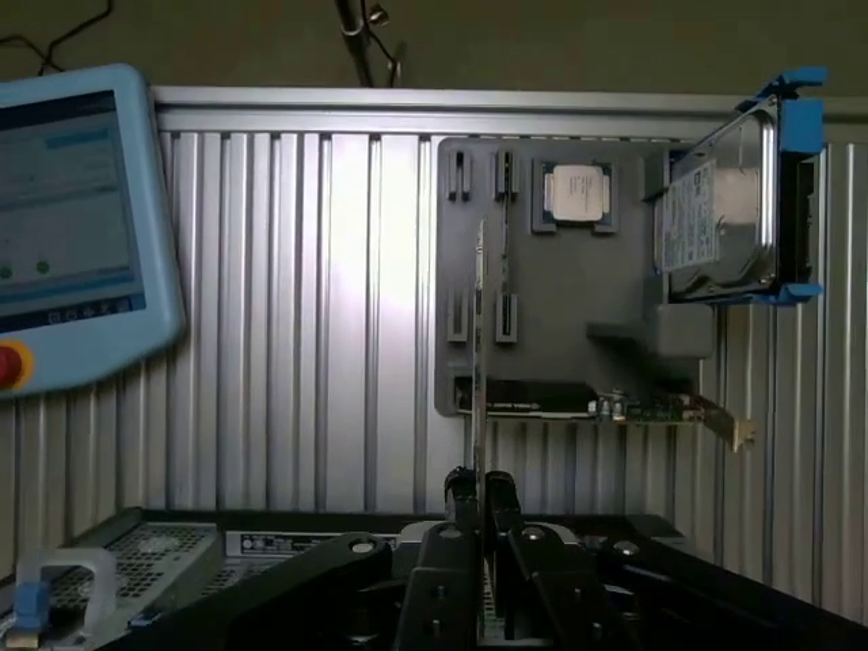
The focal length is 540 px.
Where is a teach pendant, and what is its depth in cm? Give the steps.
Location: (68, 216)
Edge pixels: (92, 68), (92, 381)
Span in the image = 381 - 68 = 313 px
Real span ≈ 22.7 cm
Depth = focal length · real span / span in the image = 540 · 22.7 / 313 = 39.2 cm
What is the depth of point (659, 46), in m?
1.28
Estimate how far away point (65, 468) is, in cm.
41.9
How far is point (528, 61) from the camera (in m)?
1.27
